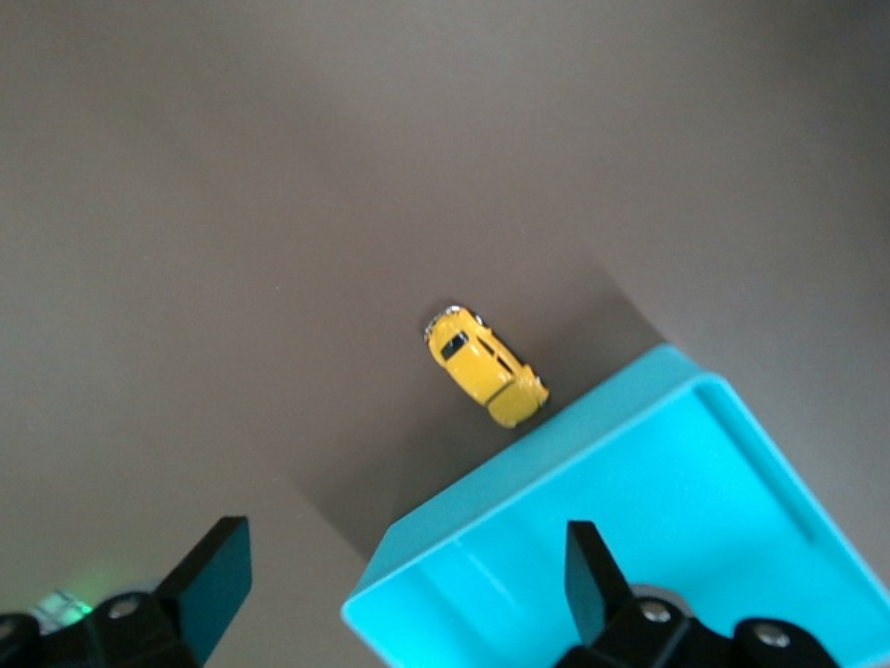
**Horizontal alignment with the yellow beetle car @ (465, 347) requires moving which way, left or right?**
Right.

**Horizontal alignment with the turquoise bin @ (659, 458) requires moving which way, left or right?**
Right.

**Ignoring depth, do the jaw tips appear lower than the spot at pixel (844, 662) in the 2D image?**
No.

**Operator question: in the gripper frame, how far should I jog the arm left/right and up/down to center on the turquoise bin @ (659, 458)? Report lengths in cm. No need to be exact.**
19 cm to the right, 7 cm down.

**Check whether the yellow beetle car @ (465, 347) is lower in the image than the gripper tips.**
No.

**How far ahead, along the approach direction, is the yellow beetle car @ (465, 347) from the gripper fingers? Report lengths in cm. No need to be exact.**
25 cm.

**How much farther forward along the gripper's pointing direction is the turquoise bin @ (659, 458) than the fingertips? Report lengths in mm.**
273 mm.

